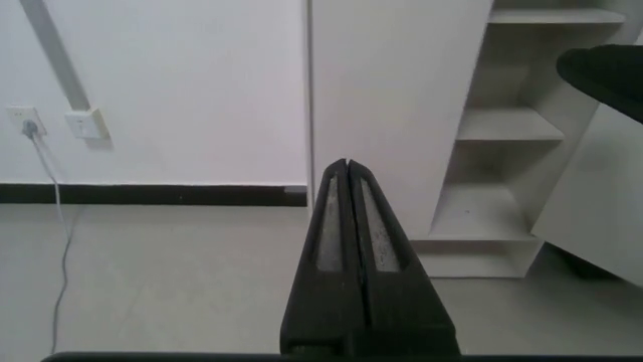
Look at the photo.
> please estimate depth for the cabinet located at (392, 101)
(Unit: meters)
I'd say 0.567m.
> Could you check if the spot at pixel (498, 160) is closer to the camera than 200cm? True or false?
true
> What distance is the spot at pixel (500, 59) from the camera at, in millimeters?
Looks like 805mm.
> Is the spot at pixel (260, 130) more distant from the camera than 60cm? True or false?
true
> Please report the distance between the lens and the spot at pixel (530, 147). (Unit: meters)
It's about 0.795m away.
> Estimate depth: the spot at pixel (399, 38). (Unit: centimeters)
About 50.9cm from the camera.
